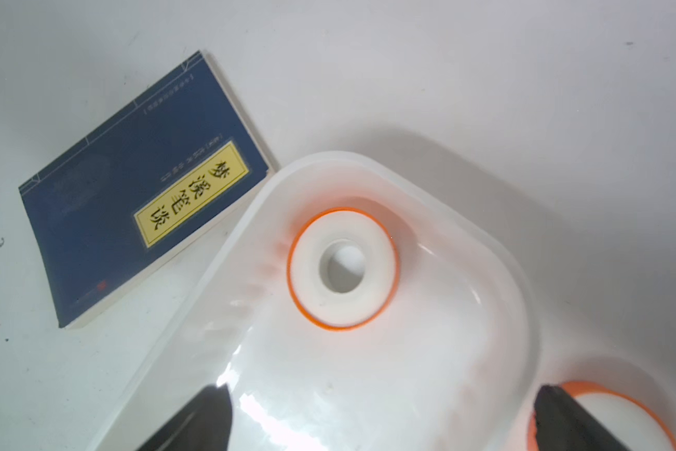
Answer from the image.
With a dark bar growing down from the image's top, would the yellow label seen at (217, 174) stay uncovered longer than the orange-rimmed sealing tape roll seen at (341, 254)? no
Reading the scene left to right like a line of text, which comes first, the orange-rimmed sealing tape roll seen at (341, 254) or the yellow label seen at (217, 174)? the yellow label
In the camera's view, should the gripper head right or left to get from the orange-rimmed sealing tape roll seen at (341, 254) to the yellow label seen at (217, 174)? left
